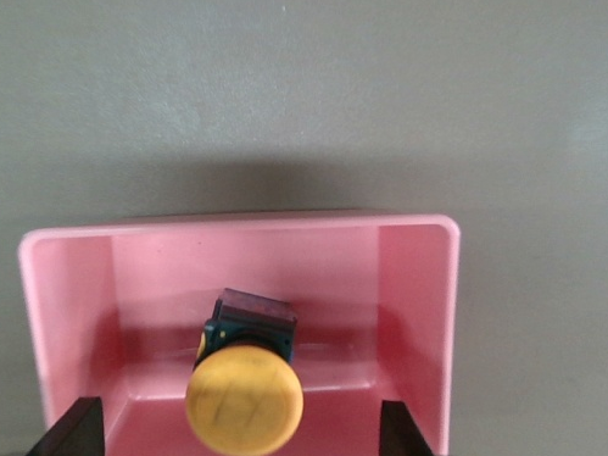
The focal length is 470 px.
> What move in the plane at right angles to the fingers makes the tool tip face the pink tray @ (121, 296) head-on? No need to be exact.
It needs 6 centimeters to the left and 3 centimeters up.
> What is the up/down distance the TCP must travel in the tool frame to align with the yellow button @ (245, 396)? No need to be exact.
I'd say 1 centimeter up.
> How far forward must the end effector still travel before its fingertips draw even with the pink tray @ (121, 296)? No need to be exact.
That'd be 7 centimeters.
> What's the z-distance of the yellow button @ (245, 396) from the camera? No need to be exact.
I'd estimate 15 centimeters.
